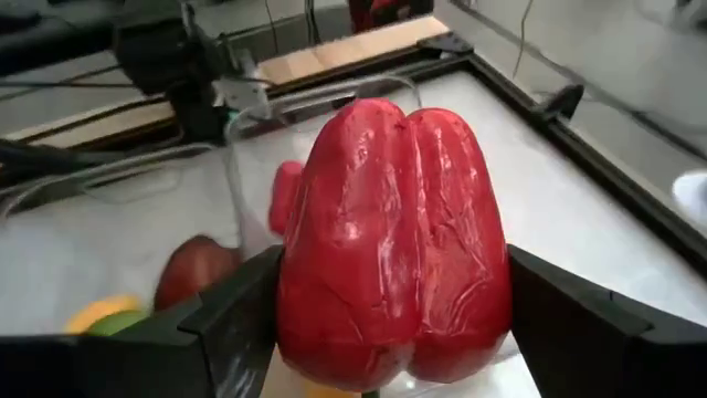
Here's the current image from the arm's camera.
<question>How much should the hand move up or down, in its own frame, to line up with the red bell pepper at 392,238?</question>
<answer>0.7 inches up</answer>
